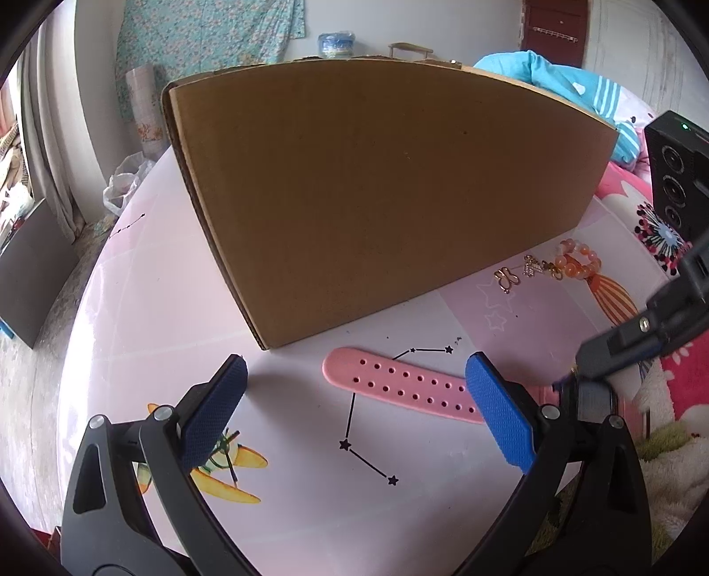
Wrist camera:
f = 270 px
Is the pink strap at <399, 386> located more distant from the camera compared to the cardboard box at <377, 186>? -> yes
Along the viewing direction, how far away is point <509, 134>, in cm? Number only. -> 8.1
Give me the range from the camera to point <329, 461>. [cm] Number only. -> 8.9
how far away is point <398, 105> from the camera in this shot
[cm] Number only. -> 6.0
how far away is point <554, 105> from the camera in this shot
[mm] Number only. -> 75
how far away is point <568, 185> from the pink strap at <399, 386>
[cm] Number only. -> 16.4
